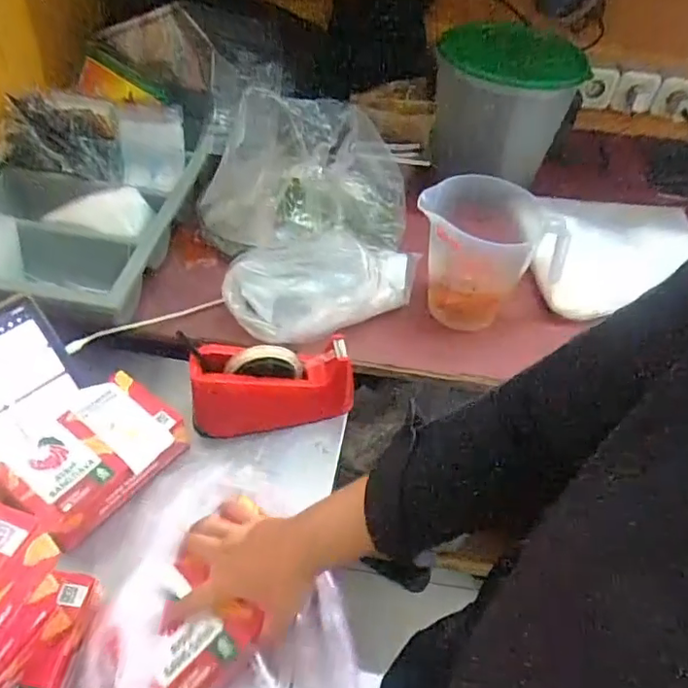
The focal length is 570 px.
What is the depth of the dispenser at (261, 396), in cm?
69.9
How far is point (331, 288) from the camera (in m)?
0.746
